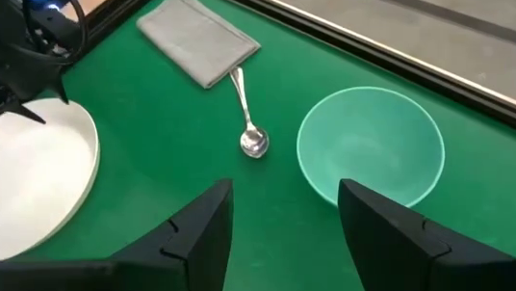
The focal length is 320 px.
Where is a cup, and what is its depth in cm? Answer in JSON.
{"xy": [371, 157], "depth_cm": 37.8}
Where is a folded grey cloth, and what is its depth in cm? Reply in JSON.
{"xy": [196, 34], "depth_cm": 52.8}
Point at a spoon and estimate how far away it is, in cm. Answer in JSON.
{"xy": [248, 121], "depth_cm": 43.7}
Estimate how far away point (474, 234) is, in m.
0.34
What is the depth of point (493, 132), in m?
0.39
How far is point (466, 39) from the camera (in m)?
1.56
